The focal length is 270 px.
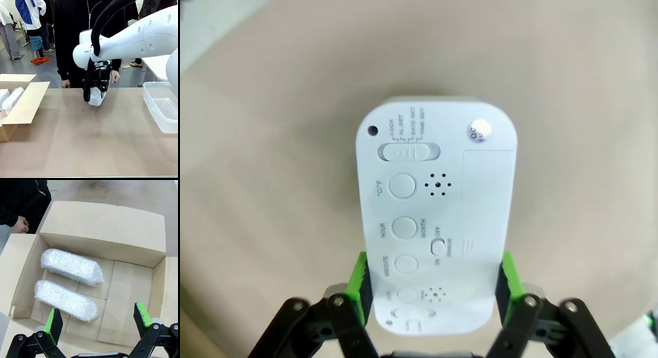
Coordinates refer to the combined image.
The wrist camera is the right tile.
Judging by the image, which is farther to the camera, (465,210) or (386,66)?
(386,66)

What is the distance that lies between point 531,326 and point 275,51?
223 millimetres

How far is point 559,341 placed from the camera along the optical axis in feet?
0.27

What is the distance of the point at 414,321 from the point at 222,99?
0.706 feet

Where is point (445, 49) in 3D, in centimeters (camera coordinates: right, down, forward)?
(1.8, -9.5, 17.3)

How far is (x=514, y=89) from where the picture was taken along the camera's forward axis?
18.7cm

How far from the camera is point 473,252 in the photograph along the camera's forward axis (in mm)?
121

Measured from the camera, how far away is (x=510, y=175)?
108mm

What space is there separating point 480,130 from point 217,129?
0.21 m

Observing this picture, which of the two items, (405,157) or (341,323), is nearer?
(341,323)

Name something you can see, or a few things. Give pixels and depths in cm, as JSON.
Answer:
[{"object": "bare white clock", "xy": [434, 224], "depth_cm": 11.6}]

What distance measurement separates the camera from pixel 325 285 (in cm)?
24.2

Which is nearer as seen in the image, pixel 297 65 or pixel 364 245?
pixel 297 65

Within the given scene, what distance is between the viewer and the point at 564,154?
209mm

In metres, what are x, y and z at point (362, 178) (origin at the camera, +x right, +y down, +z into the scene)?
(-0.023, -0.002, 0.109)

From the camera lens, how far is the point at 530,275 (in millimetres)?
256

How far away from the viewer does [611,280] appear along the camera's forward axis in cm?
27.9

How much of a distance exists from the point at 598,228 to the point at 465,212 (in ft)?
0.71
